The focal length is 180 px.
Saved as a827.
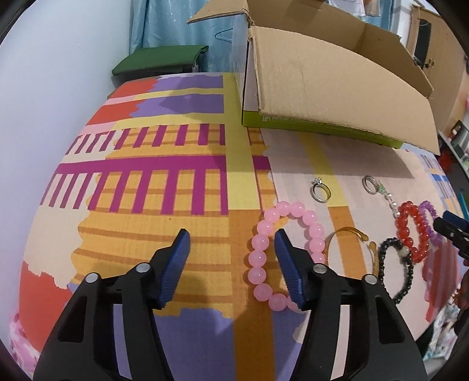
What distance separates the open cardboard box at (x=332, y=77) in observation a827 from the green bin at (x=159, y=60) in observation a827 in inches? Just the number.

38.8

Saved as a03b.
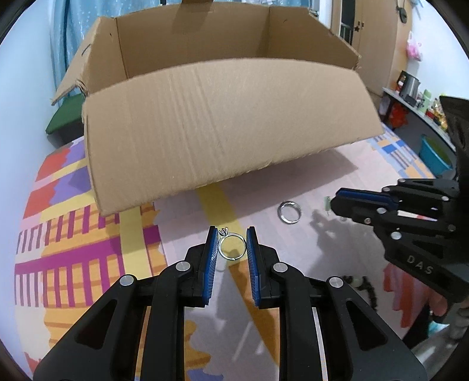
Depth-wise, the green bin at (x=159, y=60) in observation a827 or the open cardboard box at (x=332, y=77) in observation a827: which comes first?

open cardboard box

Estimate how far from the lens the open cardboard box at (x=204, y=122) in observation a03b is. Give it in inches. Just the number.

4.4

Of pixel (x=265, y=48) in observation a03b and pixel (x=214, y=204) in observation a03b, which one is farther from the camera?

pixel (x=265, y=48) in observation a03b

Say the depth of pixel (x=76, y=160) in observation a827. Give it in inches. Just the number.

6.4

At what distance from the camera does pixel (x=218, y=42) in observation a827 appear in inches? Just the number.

34.5

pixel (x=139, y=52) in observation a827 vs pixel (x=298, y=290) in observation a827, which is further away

pixel (x=139, y=52) in observation a827

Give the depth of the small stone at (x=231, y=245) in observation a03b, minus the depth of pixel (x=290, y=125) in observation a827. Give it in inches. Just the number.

-2.1

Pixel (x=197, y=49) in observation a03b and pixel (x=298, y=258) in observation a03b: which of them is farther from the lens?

pixel (x=197, y=49) in observation a03b

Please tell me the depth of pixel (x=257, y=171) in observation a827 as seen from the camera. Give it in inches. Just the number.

6.6

